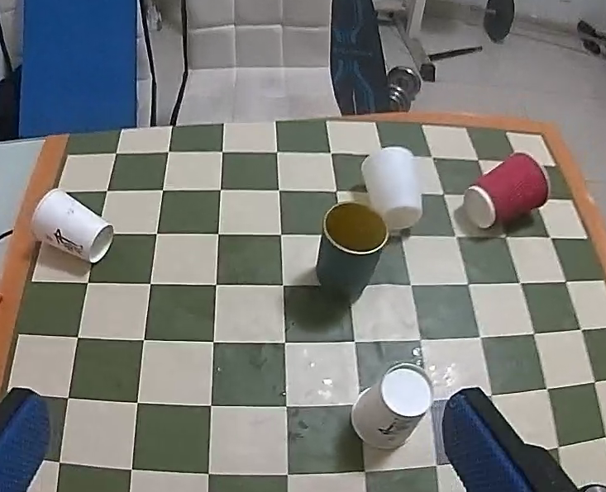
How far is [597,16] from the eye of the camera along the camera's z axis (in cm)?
242.0

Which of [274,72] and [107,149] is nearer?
[107,149]

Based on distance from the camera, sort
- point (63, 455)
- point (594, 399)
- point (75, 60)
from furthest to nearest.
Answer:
point (75, 60), point (594, 399), point (63, 455)

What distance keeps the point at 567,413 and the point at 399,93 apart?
1491 millimetres

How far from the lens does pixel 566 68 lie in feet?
7.521

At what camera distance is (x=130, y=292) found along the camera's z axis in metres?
0.556

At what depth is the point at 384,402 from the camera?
0.429 metres

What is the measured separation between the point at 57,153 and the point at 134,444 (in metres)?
0.445

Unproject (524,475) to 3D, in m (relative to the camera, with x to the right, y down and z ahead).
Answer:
(0.042, 0.041, 0.080)

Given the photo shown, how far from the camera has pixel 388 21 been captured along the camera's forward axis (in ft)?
7.429

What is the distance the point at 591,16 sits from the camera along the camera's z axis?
2412 millimetres

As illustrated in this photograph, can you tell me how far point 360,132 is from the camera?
0.746 metres

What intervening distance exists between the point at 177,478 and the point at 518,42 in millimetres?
2642

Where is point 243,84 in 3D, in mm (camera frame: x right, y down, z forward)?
(-146, -413, 1243)

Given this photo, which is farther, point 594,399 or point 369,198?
point 369,198

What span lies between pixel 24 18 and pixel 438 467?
1.200 metres

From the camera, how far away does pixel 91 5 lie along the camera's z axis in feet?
3.268

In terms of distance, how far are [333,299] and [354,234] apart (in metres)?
0.082

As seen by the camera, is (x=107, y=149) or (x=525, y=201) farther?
(x=107, y=149)

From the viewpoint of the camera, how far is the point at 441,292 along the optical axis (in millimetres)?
598

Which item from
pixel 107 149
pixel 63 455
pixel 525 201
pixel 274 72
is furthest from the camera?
pixel 274 72

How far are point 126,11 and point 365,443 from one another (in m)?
1.019

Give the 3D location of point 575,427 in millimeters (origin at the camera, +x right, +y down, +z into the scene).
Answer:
(325, 209, 506)
